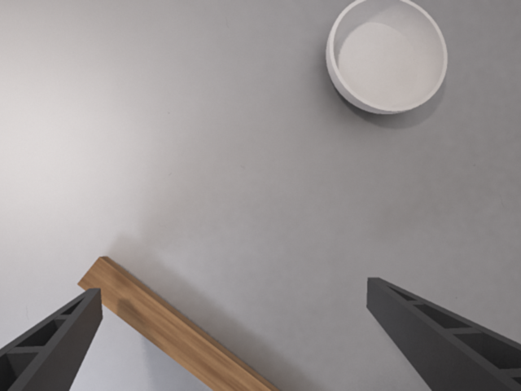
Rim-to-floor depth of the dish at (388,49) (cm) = 1.5
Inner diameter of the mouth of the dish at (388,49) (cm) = 5.9
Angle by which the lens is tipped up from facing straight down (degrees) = 14
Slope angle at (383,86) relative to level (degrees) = 0
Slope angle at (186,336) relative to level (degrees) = 0
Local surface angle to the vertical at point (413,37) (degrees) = 31
